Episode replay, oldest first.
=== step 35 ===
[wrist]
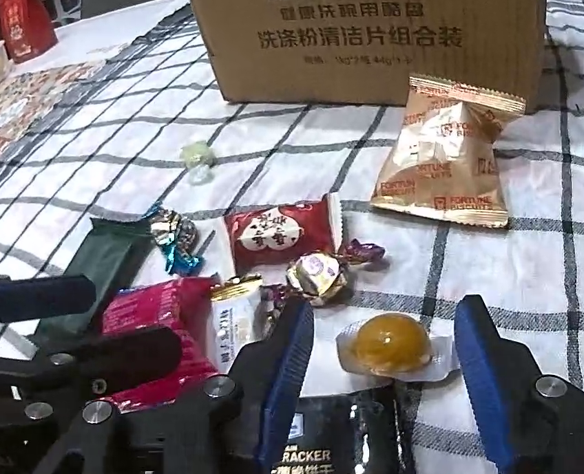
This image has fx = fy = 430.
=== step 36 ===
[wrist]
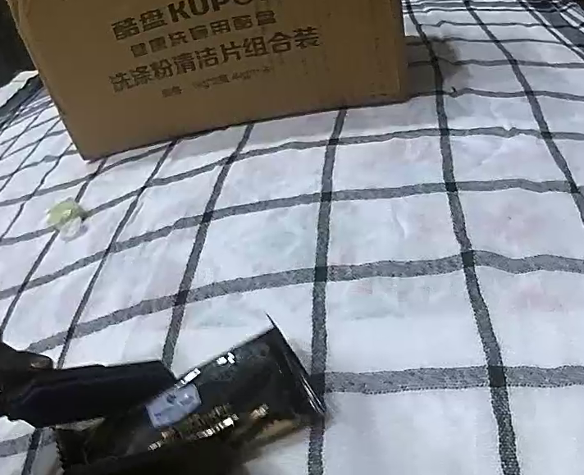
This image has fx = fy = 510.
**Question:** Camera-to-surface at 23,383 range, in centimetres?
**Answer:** approximately 14.0 centimetres

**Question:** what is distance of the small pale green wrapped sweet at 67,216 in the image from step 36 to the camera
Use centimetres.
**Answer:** approximately 28.4 centimetres

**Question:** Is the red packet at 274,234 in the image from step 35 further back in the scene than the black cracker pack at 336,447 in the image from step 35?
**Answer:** yes

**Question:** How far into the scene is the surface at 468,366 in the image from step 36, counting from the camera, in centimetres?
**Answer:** approximately 15.4 centimetres

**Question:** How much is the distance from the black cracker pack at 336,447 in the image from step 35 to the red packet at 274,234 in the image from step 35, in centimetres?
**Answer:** approximately 9.5 centimetres

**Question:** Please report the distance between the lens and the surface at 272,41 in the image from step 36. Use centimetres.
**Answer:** approximately 28.0 centimetres

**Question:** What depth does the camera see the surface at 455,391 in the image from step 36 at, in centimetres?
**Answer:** approximately 14.8 centimetres

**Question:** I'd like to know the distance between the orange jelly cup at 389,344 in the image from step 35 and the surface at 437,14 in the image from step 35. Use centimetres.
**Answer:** approximately 17.4 centimetres

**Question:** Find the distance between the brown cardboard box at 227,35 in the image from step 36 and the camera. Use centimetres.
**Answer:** approximately 27.9 centimetres

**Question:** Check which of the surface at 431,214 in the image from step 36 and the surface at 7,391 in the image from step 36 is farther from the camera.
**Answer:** the surface at 431,214 in the image from step 36

